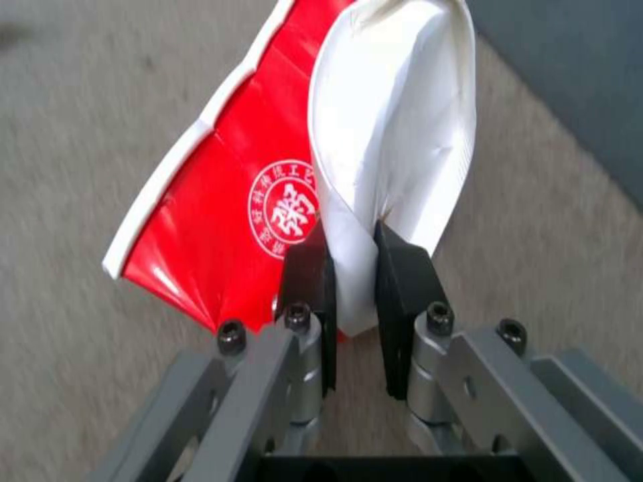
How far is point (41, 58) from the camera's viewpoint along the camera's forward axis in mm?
200

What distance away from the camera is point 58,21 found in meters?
0.207

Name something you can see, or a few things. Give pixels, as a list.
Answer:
- crushed red-and-white paper cup (301, 175)

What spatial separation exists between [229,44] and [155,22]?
0.050 m

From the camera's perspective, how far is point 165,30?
8.55 inches

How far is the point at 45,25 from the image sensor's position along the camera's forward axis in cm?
20.5

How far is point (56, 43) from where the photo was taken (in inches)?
8.02

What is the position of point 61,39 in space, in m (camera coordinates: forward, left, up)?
(0.205, 0.166, 0.096)

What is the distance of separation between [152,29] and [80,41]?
44 mm

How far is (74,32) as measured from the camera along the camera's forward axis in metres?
0.207

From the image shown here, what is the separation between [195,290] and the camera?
135mm

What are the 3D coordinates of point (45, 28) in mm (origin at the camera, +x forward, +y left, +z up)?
(204, 175, 101)

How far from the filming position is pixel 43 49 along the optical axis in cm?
20.2
